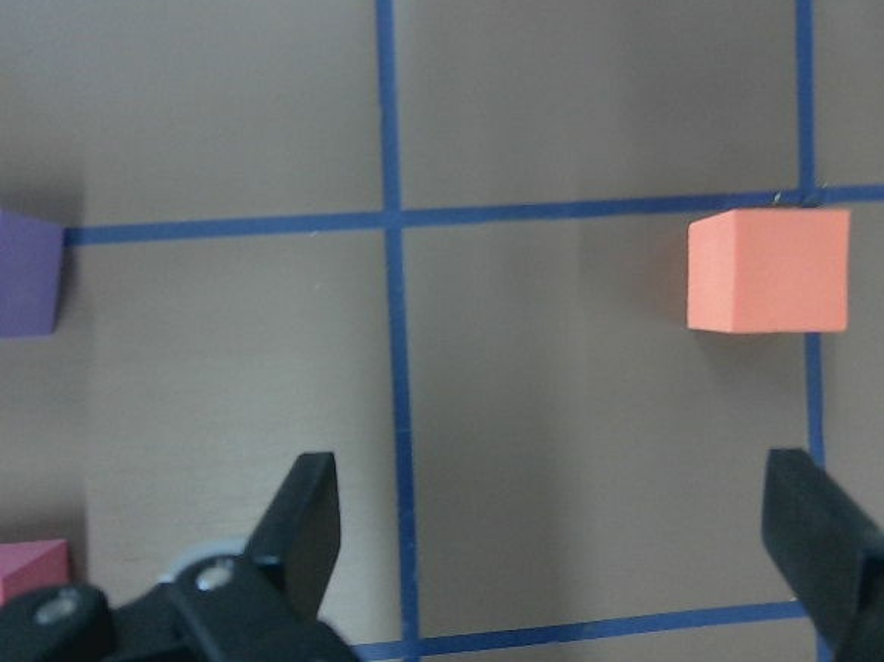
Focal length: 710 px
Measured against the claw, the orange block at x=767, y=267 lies right.
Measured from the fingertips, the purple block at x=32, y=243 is 320 millimetres away.
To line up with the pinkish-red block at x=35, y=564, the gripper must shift left.
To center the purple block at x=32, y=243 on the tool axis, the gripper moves 249 millimetres left and 23 millimetres up.
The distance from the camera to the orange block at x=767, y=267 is 353 millimetres.
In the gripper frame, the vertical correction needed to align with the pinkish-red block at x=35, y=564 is 134 millimetres down.
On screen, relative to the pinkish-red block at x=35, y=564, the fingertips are higher.
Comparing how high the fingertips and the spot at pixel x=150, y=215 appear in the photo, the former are lower.
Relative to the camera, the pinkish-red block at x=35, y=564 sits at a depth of 353 millimetres.
